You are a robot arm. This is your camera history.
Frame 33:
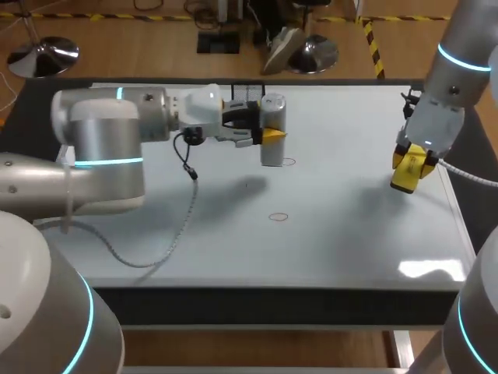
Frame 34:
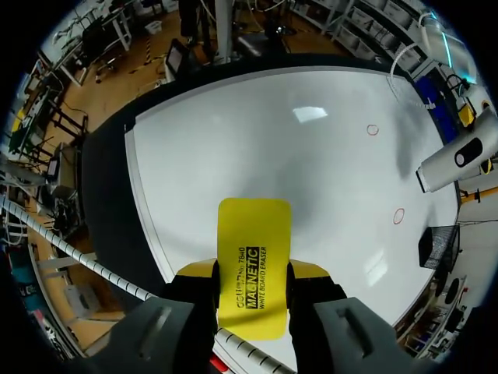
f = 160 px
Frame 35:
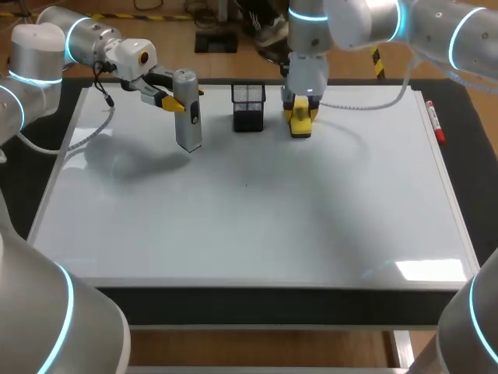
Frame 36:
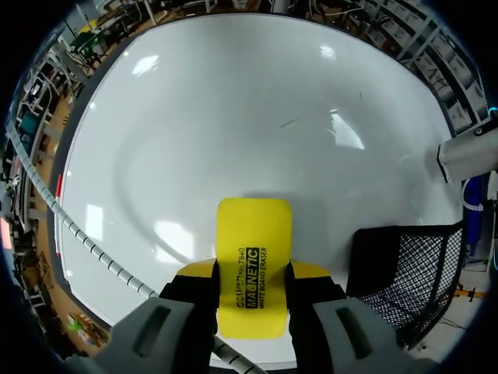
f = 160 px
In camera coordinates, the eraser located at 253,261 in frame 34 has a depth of 9 cm.
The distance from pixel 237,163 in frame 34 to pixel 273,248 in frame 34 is 12 cm.
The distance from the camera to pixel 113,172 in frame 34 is 18 cm.
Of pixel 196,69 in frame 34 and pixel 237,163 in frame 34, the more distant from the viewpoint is pixel 196,69 in frame 34.
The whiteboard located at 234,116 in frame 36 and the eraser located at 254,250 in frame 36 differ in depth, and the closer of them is the eraser.
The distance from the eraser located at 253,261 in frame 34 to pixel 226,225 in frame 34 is 3 cm.
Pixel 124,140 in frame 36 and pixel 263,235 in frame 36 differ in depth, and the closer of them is pixel 263,235 in frame 36.
